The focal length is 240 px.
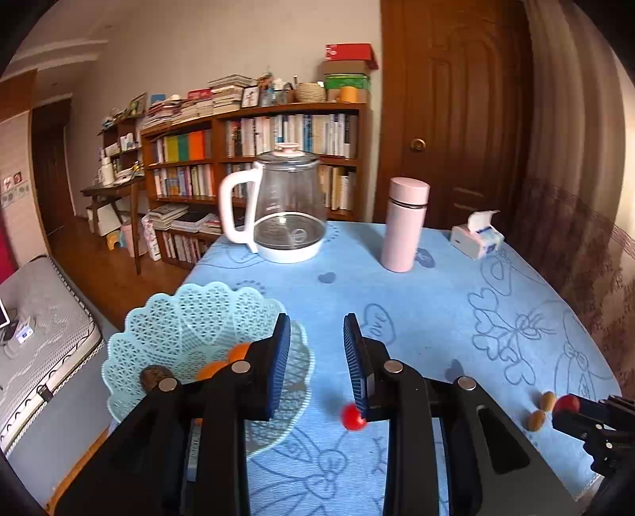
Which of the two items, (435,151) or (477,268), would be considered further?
(435,151)

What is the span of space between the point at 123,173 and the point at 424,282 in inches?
88.14

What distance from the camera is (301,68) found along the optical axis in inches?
41.42

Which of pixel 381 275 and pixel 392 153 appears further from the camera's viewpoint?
pixel 392 153

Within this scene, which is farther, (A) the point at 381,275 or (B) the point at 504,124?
(B) the point at 504,124

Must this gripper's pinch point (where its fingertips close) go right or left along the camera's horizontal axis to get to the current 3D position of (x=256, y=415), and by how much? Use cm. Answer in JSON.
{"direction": "left", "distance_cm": 1.8}

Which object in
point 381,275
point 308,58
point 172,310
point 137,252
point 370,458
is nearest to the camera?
point 370,458

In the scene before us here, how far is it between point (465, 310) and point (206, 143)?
5.114 ft

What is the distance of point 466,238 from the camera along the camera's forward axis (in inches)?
18.88

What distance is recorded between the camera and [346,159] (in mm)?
1039

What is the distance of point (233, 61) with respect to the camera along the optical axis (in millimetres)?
1125

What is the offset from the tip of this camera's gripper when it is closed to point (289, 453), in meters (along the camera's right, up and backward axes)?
(-0.023, -0.138, -0.038)

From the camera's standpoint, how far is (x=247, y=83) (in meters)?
1.04

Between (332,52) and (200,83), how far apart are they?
1.03m

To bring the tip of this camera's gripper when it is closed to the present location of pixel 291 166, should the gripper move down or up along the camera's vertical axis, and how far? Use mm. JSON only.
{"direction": "up", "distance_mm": 184}

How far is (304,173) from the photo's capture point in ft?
1.27

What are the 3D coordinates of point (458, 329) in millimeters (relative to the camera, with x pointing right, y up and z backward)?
(208, -101, -302)

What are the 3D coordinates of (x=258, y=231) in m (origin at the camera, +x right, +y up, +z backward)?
(-0.101, 0.051, -0.422)

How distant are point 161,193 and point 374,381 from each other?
203.4 centimetres

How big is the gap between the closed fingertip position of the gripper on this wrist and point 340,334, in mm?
184

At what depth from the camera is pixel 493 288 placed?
14.82 inches

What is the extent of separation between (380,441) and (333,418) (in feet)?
0.17

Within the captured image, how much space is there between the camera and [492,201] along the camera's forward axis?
102.1 cm

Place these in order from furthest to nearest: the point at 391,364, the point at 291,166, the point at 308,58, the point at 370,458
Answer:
the point at 308,58, the point at 291,166, the point at 370,458, the point at 391,364

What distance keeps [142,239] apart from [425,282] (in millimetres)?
2292

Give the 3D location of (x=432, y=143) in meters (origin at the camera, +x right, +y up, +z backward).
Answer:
(0.590, 0.585, -1.024)

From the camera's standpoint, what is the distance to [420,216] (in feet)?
1.23
